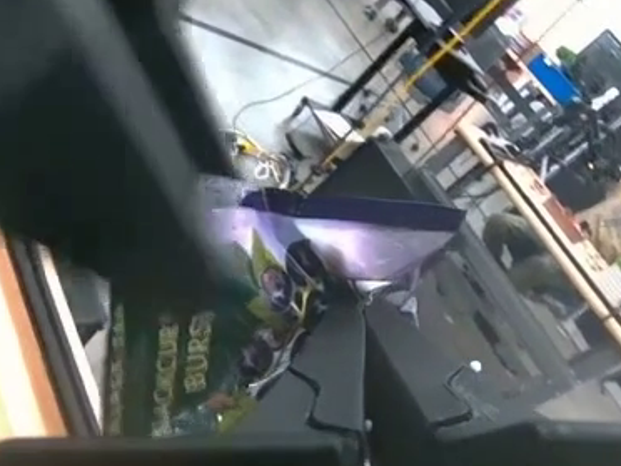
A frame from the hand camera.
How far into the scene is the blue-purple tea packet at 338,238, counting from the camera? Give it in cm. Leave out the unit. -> 10.6
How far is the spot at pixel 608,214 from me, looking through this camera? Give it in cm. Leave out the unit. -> 298.2
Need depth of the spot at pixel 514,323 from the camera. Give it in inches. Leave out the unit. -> 99.0
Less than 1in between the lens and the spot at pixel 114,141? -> No.
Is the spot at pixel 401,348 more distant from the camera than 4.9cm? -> Yes.
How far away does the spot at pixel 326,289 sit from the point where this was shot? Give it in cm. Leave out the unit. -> 10.5
